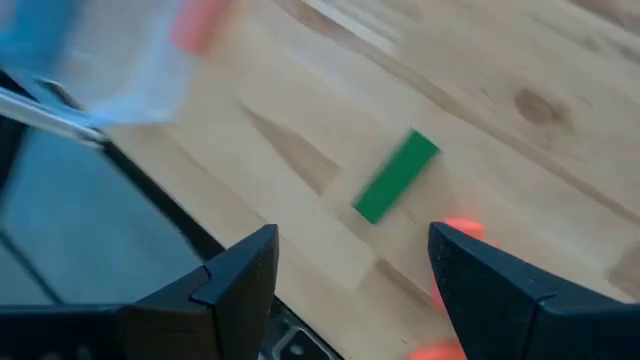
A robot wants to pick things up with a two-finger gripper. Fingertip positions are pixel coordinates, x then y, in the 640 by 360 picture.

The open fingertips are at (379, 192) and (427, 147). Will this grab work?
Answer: No

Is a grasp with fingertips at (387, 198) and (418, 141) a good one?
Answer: No

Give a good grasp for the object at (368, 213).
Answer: [[373, 159], [419, 197]]

